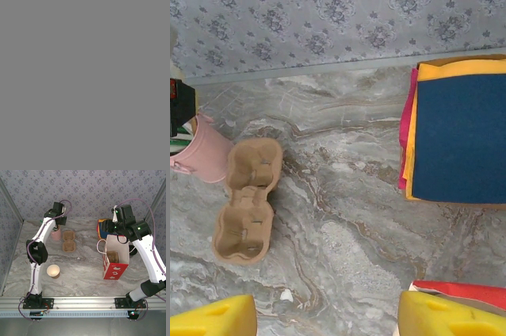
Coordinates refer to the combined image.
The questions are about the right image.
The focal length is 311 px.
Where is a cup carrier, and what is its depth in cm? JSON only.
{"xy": [247, 202], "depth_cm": 49.5}
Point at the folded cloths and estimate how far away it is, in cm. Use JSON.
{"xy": [497, 135], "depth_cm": 40.2}
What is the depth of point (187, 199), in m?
0.592
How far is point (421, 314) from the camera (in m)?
0.075
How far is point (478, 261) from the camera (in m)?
0.406
